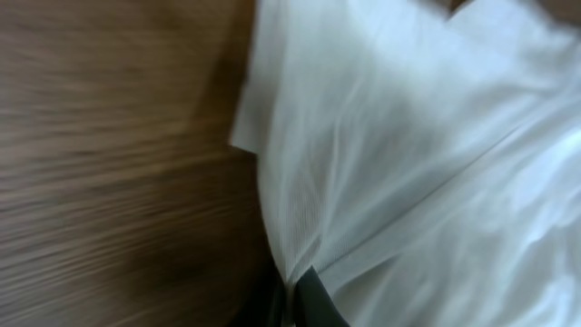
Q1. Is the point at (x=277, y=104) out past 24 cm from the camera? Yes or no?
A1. no

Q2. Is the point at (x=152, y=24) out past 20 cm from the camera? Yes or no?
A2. no

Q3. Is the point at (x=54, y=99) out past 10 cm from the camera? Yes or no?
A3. no

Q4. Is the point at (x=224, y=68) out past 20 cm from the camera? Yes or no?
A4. no

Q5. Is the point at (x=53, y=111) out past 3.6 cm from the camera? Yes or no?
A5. yes

